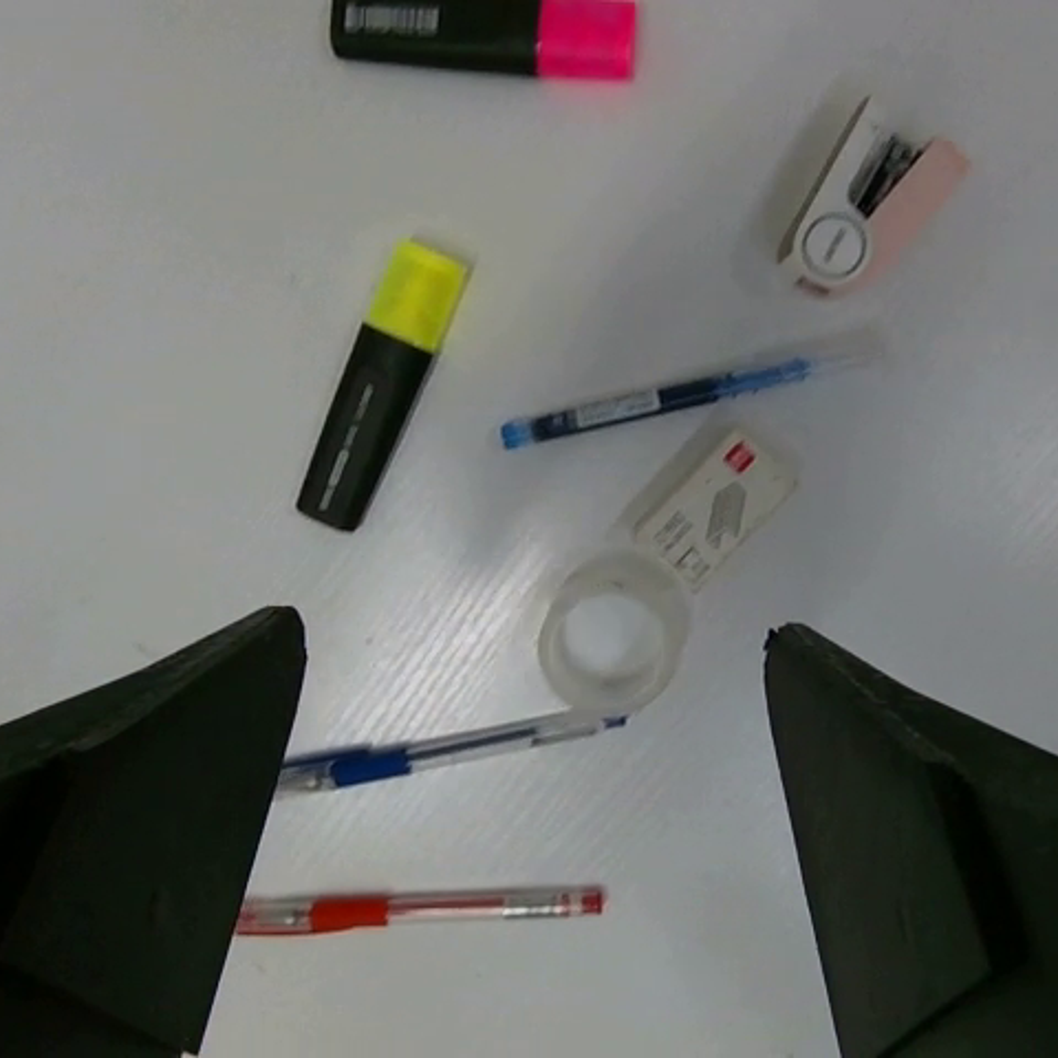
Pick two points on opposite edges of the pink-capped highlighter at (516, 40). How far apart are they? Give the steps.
Physical size: about 10.4 cm
Edge pixels: (331, 40), (635, 40)
Size in the image = 635 - 331 = 304 px
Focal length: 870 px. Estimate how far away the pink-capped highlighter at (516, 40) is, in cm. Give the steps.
Distance = focal length * physical size / size in the image = 870 * 10.4 / 304 = 29.8 cm
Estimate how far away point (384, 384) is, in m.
0.304
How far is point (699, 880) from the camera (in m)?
0.334
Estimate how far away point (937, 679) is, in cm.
32.2
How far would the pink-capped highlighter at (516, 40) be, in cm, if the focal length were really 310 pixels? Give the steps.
Distance = focal length * physical size / size in the image = 310 * 10.4 / 304 = 10.6 cm
